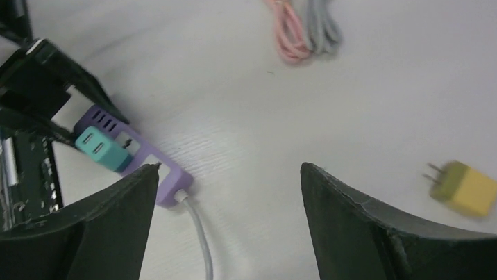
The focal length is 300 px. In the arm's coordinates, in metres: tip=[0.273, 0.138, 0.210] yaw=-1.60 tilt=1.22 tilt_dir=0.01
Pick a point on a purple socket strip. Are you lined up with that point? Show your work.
Purple socket strip: at (176, 179)
Where the gripper would land, going straight down: (250, 208)
Offset right in the picture: about -0.076 m
Offset up in the picture: about 0.027 m
Picture right, in the arm's axes = (cos(yaw), sin(yaw)) = (cos(-1.60), sin(-1.60)) = (-0.029, -1.000)
Picture up, in the arm's axes = (-sin(yaw), cos(yaw)) = (1.000, -0.029)
Move = offset right * picture right + offset up * picture up = -0.076 * (-0.029, -1.000) + 0.027 * (1.000, -0.029) = (0.029, 0.075) m
New position = tip + move = (0.273, 0.138) + (0.029, 0.075) = (0.302, 0.213) m
Distance to move = sqrt(0.029^2 + 0.075^2) = 0.080 m
Lined up (within 0.02 m)? 0.080 >= 0.02, so no
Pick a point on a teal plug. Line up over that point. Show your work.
Teal plug: at (94, 144)
Where the gripper would land, going straight down: (250, 208)
Offset right in the picture: about -0.152 m
Offset up in the picture: about 0.058 m
Picture right, in the arm's axes = (cos(yaw), sin(yaw)) = (cos(-1.60), sin(-1.60)) = (-0.029, -1.000)
Picture up, in the arm's axes = (-sin(yaw), cos(yaw)) = (1.000, -0.029)
Move = offset right * picture right + offset up * picture up = -0.152 * (-0.029, -1.000) + 0.058 * (1.000, -0.029) = (0.062, 0.150) m
New position = tip + move = (0.273, 0.138) + (0.062, 0.150) = (0.335, 0.288) m
Distance to move = sqrt(0.062^2 + 0.150^2) = 0.162 m
Lined up before the move (within 0.02 m)? 0.162 >= 0.02, so no
